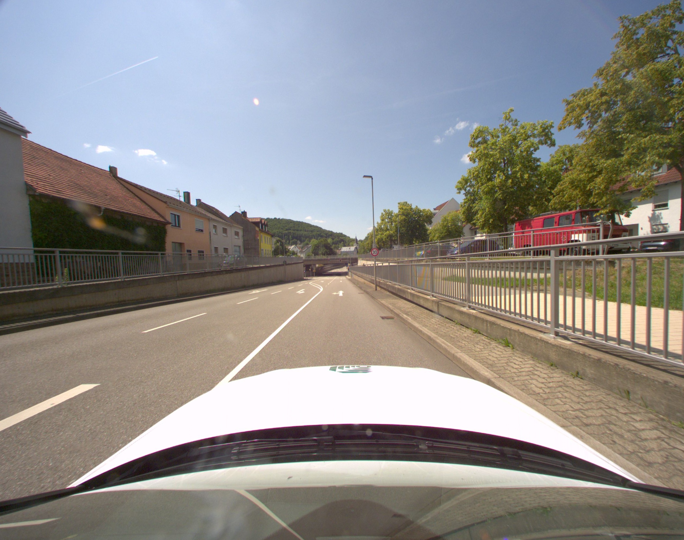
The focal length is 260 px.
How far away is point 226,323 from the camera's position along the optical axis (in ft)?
25.5

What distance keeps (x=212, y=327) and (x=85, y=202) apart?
16.6 metres

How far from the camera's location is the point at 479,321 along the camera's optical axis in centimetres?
527

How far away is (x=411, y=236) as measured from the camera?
32.0 metres

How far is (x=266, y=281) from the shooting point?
110ft

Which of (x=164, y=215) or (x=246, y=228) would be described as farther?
(x=246, y=228)

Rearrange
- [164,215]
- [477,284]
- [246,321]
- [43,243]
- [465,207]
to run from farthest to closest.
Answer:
[164,215] > [465,207] > [43,243] > [246,321] > [477,284]

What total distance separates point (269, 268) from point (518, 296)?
3313 cm

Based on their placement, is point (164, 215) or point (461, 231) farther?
point (461, 231)

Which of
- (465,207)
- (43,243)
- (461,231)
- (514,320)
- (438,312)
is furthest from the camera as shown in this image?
(461,231)

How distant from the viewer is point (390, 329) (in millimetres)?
6746

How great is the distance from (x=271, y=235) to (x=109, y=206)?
50357mm

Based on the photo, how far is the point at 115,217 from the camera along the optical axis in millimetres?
18866

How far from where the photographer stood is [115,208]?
18528 millimetres

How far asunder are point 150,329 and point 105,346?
1744 mm

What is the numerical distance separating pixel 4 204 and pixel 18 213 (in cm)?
63

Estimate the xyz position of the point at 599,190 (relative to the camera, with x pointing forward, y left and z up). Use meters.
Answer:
(10.10, -9.99, 3.03)

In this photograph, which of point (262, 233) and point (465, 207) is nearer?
point (465, 207)

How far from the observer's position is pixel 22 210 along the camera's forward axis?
42.9ft

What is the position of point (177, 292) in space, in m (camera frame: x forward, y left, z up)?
(15.26, 10.08, -1.39)

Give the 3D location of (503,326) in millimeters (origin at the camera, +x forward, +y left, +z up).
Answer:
(4469, -2732, -1004)

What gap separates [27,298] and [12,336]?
1837 millimetres

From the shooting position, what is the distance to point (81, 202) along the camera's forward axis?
1585cm
